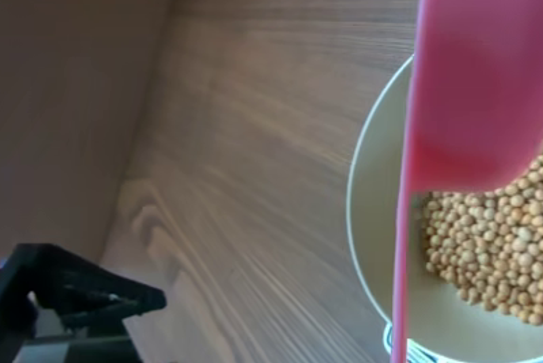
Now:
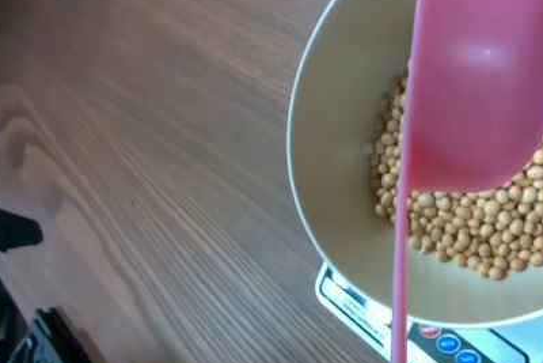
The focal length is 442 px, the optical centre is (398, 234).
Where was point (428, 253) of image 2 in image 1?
[475, 303]
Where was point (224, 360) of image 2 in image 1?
out of view
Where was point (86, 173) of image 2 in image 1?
[197, 247]
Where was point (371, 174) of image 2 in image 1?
[421, 236]
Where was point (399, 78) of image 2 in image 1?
hidden
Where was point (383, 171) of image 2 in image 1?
[431, 233]
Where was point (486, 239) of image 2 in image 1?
[525, 288]
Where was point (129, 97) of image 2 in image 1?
[230, 182]
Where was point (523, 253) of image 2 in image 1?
out of view
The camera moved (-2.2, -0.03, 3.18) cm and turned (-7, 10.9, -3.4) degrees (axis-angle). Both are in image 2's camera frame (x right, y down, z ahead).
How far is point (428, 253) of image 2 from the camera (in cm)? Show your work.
Same point in image 1: (475, 303)
Lens distortion: small
Corrected for the turn = (475, 303) rotated by (7, -10.9, 3.4) degrees = (387, 250)
Disparity in x = 387 - 428 = -41 px
Pixels from centre = 387 - 398 = -11 px
Depth = (focal length · move right - pixels from centre · move ahead) / disparity = (442 · (-2.2) - (-11) · 3.18) / (-41) = (-972.4 - (-34.98)) / (-41) = -937.42 / (-41) = 22.9 cm
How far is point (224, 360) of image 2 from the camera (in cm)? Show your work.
Same point in image 1: out of view, so can't triangulate
Depth by eye ≈ 37.4 cm
